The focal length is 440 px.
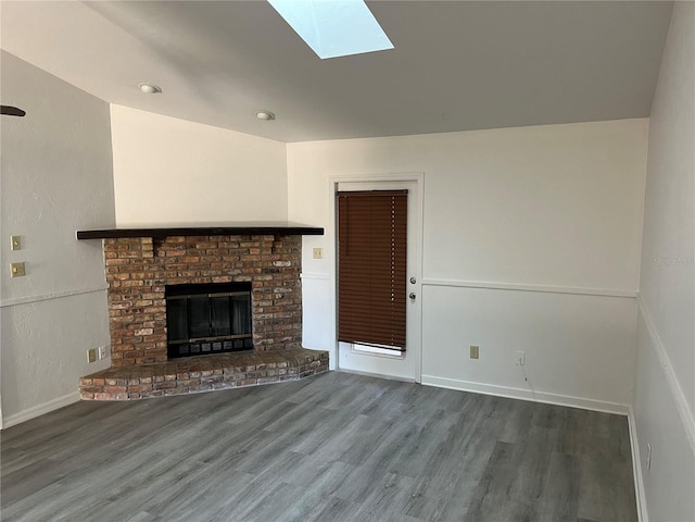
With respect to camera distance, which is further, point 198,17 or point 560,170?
point 560,170

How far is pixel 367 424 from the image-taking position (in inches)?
133

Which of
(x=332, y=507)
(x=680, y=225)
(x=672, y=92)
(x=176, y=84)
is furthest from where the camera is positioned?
(x=176, y=84)

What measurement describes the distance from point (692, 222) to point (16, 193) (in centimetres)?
403

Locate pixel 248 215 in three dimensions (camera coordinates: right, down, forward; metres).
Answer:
(-1.04, -0.47, 4.62)

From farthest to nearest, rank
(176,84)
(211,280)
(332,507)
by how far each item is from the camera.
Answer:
(211,280) → (176,84) → (332,507)

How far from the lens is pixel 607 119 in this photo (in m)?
3.31

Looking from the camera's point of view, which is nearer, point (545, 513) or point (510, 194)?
point (545, 513)

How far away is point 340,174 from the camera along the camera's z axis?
4.45 m

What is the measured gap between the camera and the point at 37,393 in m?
3.50

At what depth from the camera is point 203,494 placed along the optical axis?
250 centimetres

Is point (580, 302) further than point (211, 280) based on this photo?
No

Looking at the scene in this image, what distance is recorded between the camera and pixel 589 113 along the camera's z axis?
127 inches

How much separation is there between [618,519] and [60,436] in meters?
3.58

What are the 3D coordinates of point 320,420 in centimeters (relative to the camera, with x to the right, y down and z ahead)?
(-21, 124, 346)

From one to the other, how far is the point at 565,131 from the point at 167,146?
3.50m

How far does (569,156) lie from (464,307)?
151cm

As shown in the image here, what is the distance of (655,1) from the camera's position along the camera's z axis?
1.93 m

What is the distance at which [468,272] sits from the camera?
12.9ft

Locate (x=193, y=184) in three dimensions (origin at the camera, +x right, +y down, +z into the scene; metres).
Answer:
(-1.51, -0.75, 4.36)

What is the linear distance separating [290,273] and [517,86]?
110 inches

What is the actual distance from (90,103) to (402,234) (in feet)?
9.79

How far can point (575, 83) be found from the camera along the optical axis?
2.79 m
